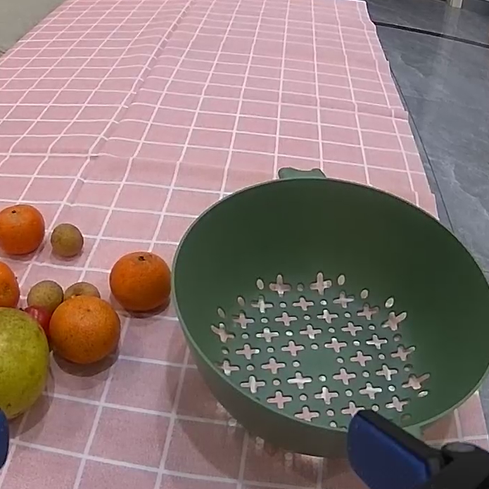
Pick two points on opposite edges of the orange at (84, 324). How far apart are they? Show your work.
Physical size ≈ 4.4 cm
Opposite edges: (84, 295), (84, 364)
Size in pixels = 364 - 295 = 69 px
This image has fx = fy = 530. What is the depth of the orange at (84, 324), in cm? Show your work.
Depth = focal length * physical size / size in pixels = 530 * 4.4 / 69 = 33.8 cm
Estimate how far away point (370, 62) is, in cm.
70.3
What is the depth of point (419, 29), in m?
2.007
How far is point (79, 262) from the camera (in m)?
0.419
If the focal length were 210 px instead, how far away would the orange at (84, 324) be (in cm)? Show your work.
Depth = focal length * physical size / size in pixels = 210 * 4.4 / 69 = 13.4 cm
